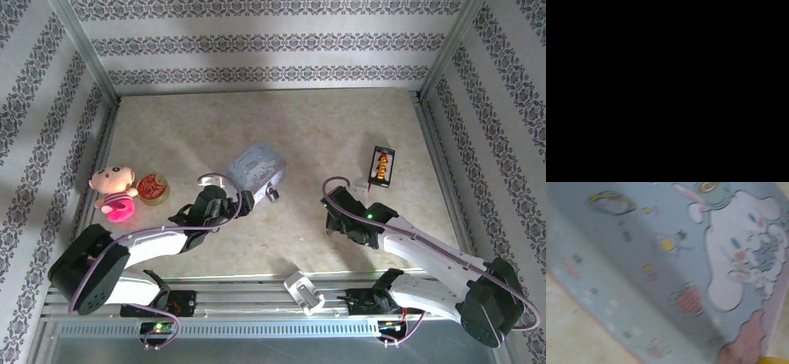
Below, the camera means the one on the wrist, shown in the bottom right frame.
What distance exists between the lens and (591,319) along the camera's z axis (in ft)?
0.466

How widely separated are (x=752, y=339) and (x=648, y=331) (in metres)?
0.053

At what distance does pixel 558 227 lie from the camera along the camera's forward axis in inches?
3.79

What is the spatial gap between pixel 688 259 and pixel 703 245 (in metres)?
0.016

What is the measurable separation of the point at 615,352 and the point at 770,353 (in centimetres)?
16.7

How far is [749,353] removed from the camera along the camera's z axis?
0.103 meters

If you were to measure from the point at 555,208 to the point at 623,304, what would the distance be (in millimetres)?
54

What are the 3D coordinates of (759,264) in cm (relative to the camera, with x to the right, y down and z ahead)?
(5.8, -0.5, 14.0)

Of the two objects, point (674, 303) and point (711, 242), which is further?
point (711, 242)

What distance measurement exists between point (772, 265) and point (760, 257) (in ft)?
0.034

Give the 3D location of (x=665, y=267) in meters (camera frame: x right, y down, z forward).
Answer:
(-0.001, -0.002, 0.100)

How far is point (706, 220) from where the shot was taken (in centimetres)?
12.9

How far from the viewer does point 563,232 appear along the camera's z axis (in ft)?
0.316

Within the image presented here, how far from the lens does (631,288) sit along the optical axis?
3.78 inches

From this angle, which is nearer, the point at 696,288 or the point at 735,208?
the point at 696,288

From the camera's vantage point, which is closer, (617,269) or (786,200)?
(617,269)

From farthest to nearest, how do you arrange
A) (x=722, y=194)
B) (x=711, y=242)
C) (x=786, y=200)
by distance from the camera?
(x=786, y=200) → (x=722, y=194) → (x=711, y=242)

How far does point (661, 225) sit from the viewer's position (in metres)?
0.108

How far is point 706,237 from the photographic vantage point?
123mm

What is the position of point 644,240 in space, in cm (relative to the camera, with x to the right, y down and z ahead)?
(-1.1, -1.5, 10.0)

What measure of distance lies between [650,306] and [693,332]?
0.076ft

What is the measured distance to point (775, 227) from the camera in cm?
16.8

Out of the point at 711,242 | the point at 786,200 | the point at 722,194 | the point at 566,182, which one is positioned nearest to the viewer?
the point at 566,182
